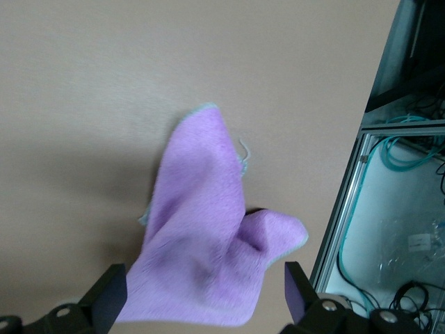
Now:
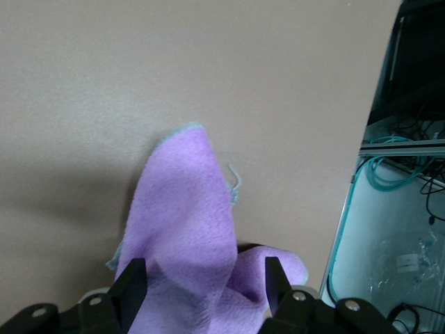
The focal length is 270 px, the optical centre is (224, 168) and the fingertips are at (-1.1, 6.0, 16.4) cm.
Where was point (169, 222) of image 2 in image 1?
[190, 185]
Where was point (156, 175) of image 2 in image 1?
[179, 146]
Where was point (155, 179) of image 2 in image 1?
[178, 149]
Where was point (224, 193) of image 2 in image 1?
[235, 161]
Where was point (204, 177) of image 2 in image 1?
[218, 148]
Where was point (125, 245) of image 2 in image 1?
[154, 204]
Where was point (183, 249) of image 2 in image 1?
[201, 205]
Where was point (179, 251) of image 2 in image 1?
[197, 206]
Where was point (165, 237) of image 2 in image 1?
[186, 197]
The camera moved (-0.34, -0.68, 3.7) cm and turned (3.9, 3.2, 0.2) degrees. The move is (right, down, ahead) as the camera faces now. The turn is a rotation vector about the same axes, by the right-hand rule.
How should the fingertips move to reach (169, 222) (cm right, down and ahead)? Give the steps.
Same point in image 1: (190, 185)
Lens distortion: small
With the camera's turn undone = (190, 185) rotated by (-3.9, -3.2, -0.2) degrees = (174, 204)
Shift in y = 204 − 222 = -18 px
Pixels from centre = 204 − 168 = 36 px
Depth = (focal length × move down − pixels from centre × move ahead) / shift = (270 × (-0.68) − 36 × 3.7) / (-18) = (-183.6 − 133.2) / (-18) = -316.8 / (-18) = 17.6 cm
Right of the camera = (x − centre x) × depth / focal length = (169 − 224) × 17.6 / 270 = -3.6 cm
Down from the camera = (y − centre y) × depth / focal length = (222 − 168) × 17.6 / 270 = 3.5 cm
Offset = (right, down, depth) − fingertips = (-3.6, 3.5, 17.6) − (-1.1, 6.0, 16.4) = (-2.5, -2.5, 1.2) cm
Between the fingers? no
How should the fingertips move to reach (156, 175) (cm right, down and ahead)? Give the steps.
Same point in image 1: (179, 146)
Lens distortion: small, but there's too little parallax to triangulate reliably
Estimated depth ≈ 17.6 cm
Right of the camera = (x − centre x) × depth / focal length = (156 − 224) × 17.6 / 270 = -4.4 cm
Down from the camera = (y − centre y) × depth / focal length = (175 − 168) × 17.6 / 270 = 0.5 cm
Offset = (right, down, depth) − fingertips = (-4.4, 0.5, 17.6) − (-1.1, 6.0, 16.4) = (-3.3, -5.5, 1.2) cm
Between the fingers? no
